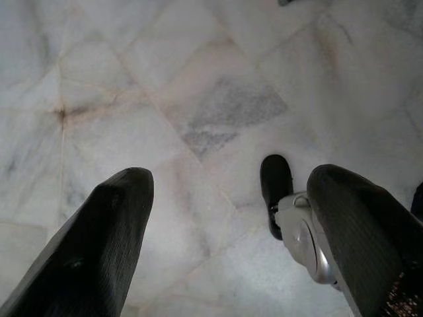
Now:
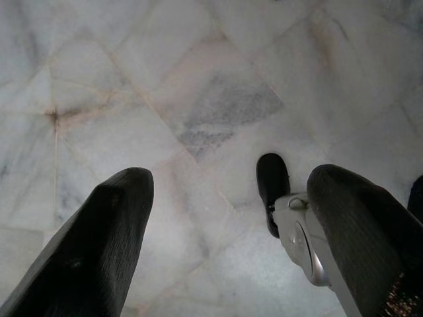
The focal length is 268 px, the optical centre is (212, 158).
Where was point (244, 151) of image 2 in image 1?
[247, 152]
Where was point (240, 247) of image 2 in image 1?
[241, 248]
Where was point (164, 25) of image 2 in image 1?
[172, 28]
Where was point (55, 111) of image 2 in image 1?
[63, 110]
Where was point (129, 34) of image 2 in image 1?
[137, 36]
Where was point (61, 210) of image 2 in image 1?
[65, 206]
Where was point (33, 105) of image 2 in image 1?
[42, 103]
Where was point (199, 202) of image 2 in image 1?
[201, 202]
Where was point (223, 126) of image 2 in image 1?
[227, 127]
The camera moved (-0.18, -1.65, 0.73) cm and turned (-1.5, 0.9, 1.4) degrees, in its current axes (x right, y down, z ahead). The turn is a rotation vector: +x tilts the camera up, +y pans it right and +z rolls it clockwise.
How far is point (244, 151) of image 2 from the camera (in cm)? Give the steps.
Same point in image 1: (247, 152)
Lens distortion: small
Without the rotation = (247, 152) rotated by (1.5, -0.9, -1.4) degrees = (243, 144)
Shift in y = 144 - 151 = -7 px, too small to triangulate
Depth by eye ~ 66.2 cm
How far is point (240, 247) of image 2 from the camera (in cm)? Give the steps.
Same point in image 1: (241, 248)
Lens distortion: small
Without the rotation = (241, 248) rotated by (1.5, -0.9, -1.4) degrees = (239, 239)
Shift in y = 239 - 247 = -8 px, too small to triangulate
Depth by eye ~ 66.7 cm
